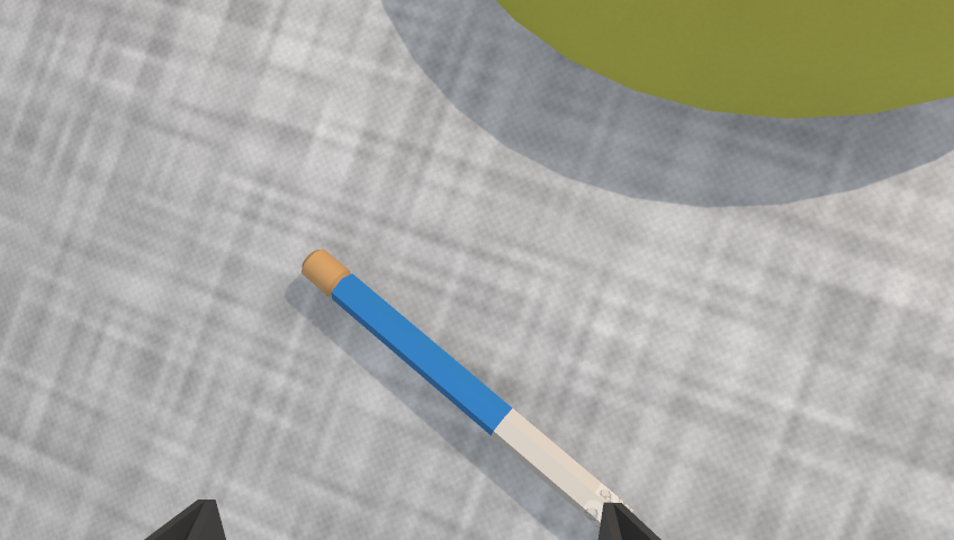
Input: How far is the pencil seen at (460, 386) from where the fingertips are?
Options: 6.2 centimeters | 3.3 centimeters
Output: 3.3 centimeters
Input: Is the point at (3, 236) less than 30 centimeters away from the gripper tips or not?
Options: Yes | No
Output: Yes
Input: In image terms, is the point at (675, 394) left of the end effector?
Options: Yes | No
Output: No
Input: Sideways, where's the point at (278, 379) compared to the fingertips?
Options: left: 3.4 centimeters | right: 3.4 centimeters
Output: left: 3.4 centimeters
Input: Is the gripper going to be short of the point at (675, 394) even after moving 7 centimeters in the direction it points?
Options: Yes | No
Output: No
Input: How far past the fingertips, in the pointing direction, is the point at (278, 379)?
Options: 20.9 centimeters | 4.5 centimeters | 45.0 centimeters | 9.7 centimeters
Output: 4.5 centimeters
